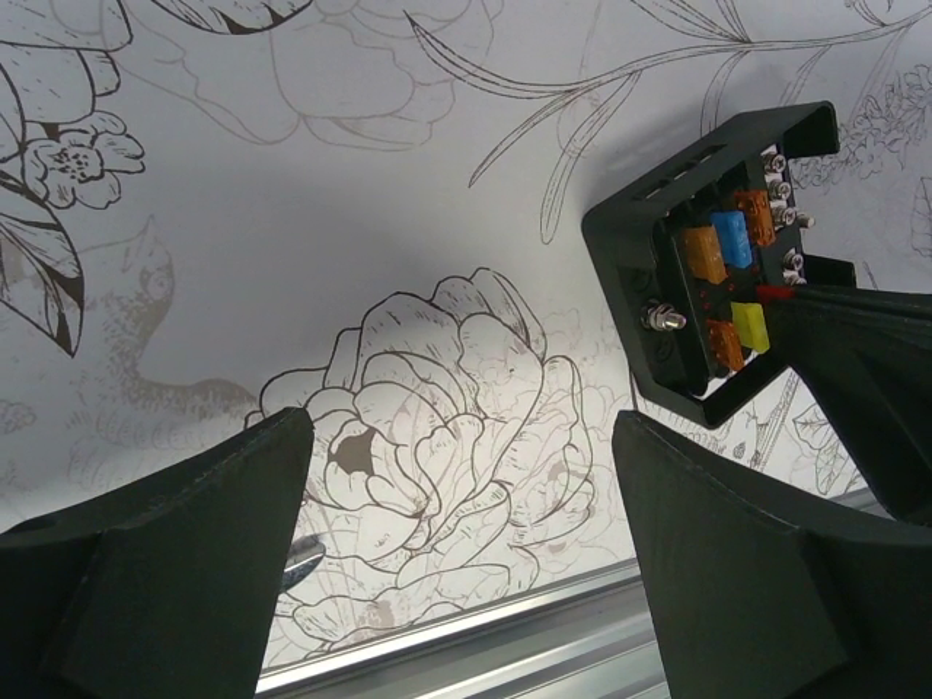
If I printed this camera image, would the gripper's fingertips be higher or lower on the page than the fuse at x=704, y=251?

Lower

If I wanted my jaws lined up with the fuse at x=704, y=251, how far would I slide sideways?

0.083 m to the right

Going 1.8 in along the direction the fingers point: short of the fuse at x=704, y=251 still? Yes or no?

Yes

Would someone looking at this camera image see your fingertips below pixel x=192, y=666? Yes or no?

No

